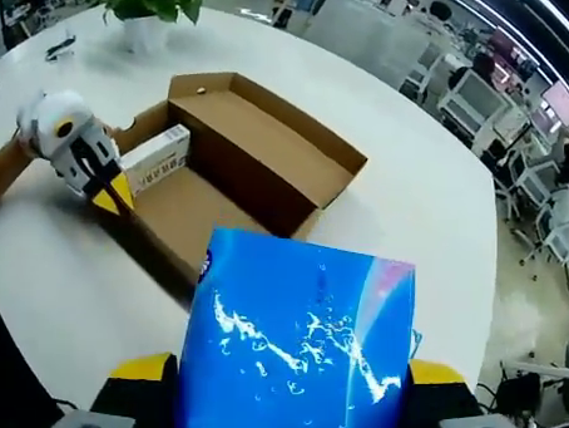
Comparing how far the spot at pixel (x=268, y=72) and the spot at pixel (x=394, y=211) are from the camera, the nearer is the spot at pixel (x=394, y=211).
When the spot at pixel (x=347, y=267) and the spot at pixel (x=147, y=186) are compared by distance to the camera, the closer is the spot at pixel (x=347, y=267).
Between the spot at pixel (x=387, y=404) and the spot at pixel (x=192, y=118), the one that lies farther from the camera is the spot at pixel (x=192, y=118).
